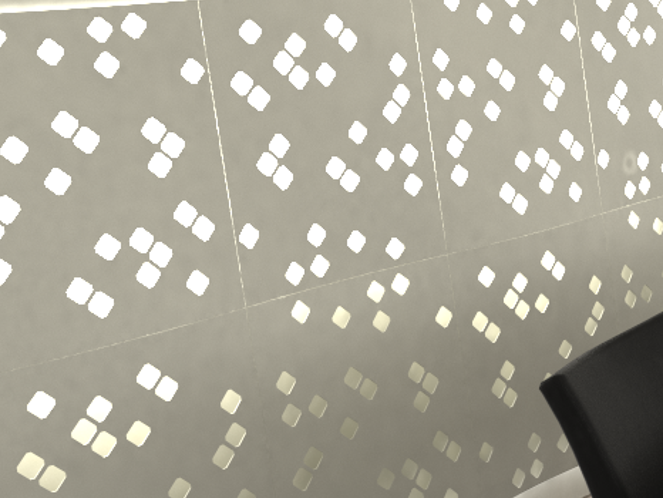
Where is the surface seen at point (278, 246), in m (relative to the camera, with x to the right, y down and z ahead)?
(-0.11, -0.01, 2.75)

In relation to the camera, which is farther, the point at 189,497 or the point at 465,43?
the point at 465,43

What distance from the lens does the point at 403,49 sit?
296 cm

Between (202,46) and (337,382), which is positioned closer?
(202,46)

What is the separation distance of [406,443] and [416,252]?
0.45m

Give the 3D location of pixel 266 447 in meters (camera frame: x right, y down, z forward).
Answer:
(-0.14, 0.42, 2.72)

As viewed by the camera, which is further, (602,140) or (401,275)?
(602,140)

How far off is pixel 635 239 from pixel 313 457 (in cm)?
121

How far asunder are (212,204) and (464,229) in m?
0.72

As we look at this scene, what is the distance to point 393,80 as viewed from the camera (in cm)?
294

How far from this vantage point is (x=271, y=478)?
2727mm

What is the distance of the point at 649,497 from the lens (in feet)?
5.58

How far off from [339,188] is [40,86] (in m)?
0.74

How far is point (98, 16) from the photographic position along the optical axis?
2.50 m

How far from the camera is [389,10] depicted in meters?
2.93

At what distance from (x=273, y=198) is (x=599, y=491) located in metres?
1.28

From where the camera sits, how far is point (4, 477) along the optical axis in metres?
2.36

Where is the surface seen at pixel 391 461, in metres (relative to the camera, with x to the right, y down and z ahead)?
(0.14, 0.49, 2.93)

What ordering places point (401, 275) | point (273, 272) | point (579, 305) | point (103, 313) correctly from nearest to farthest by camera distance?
1. point (103, 313)
2. point (273, 272)
3. point (401, 275)
4. point (579, 305)

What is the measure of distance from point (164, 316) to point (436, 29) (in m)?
1.02

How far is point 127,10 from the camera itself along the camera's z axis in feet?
8.33

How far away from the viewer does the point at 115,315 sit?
2.48m

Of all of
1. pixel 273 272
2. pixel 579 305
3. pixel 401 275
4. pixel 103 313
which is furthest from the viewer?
pixel 579 305
